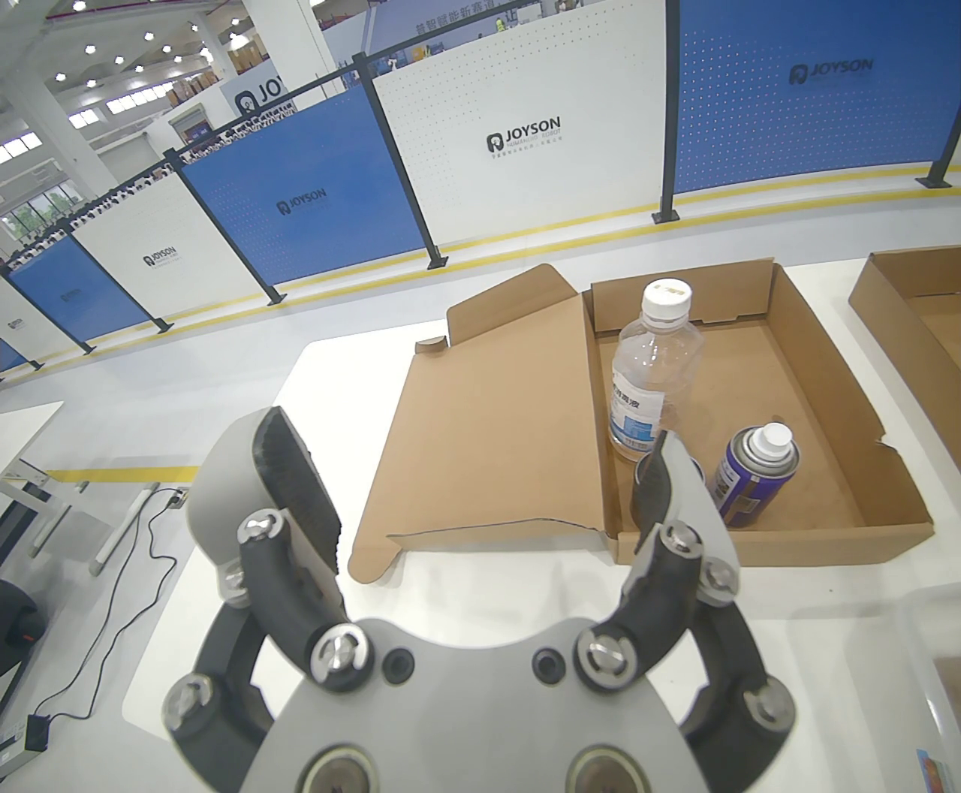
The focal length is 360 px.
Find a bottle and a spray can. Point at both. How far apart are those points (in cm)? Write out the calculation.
Bottle: at (658, 351), depth ≈ 25.3 cm
Spray can: at (762, 458), depth ≈ 23.2 cm
Gap across the image ≈ 9.6 cm
Depth gap = 25.3 - 23.2 = 2.1 cm
Straight-line distance = √(gap across the image² + depth gap²) = √(9.6² + 2.1²) = 9.8 cm
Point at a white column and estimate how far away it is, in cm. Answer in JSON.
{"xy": [225, 70], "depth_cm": 258.6}
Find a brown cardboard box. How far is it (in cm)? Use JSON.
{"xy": [498, 447], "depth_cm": 37.3}
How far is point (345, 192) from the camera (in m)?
2.236
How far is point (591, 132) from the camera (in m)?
1.844
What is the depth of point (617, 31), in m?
1.506
